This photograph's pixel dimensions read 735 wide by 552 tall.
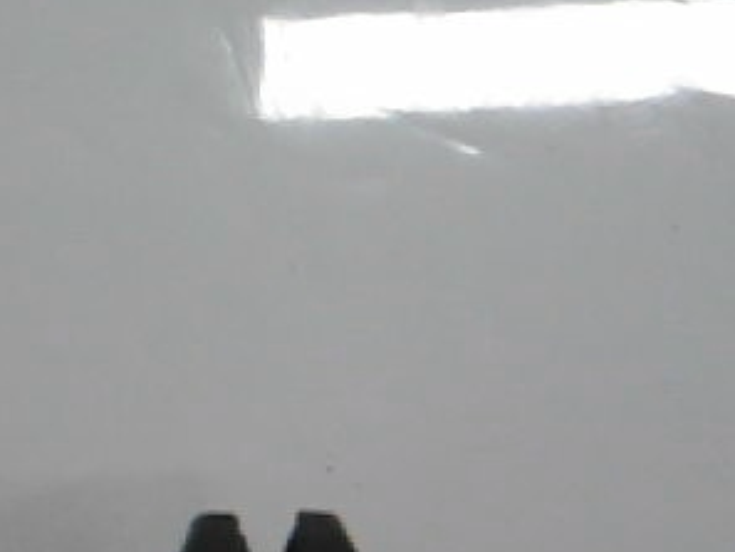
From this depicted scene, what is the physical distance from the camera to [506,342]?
0.189 meters

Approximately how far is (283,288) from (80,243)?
1.26 inches

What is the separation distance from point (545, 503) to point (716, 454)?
2.7cm

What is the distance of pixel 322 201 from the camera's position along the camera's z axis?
188 millimetres

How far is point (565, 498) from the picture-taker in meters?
0.184

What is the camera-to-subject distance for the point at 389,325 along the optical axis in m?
0.188

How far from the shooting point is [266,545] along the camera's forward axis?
4.08 inches

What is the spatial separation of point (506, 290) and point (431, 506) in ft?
0.116

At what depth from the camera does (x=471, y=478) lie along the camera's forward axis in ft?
0.602

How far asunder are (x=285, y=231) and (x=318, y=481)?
0.126 ft

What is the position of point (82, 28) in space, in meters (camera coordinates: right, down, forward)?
(-0.044, -0.038, 0.186)

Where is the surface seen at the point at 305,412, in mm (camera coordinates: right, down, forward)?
(-9, 20, 183)

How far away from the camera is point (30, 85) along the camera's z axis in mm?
183

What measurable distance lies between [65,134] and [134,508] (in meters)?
0.057

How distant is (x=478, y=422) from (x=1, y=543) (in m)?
0.072

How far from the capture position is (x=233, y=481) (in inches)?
7.08

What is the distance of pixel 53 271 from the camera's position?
18.3 cm

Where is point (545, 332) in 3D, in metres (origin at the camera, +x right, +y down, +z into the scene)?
(0.027, 0.009, 0.190)
